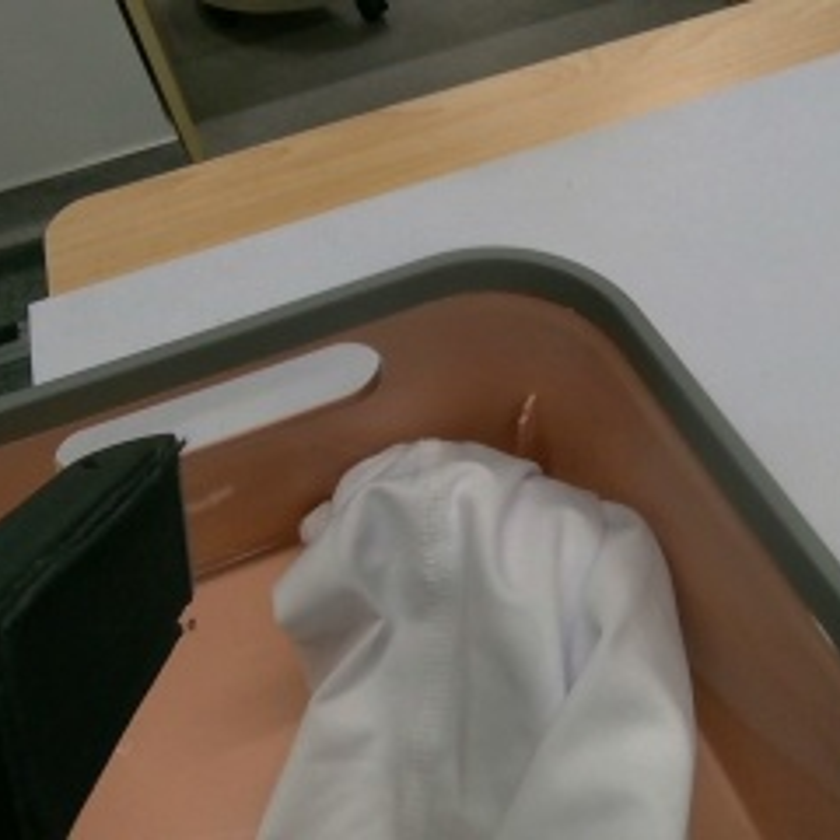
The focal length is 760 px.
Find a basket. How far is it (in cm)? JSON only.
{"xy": [726, 474], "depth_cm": 15.2}
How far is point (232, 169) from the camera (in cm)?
39.6
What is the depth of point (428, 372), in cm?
20.9
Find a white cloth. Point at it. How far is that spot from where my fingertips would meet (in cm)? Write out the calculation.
Where the fingertips would meet: at (503, 470), depth ≈ 11.4 cm
White cloth: at (491, 645), depth ≈ 15.9 cm
Forward = object depth − fingertip depth = 15.9 − 11.4 = 4.5 cm
Right of the fingertips ≈ 0.2 cm
Down from the fingertips ≈ 4.0 cm
Total distance = √(forward² + right² + down²) = √(4.5² + 0.2² + 4.0²) = 6.0 cm
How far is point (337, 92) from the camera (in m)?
1.502
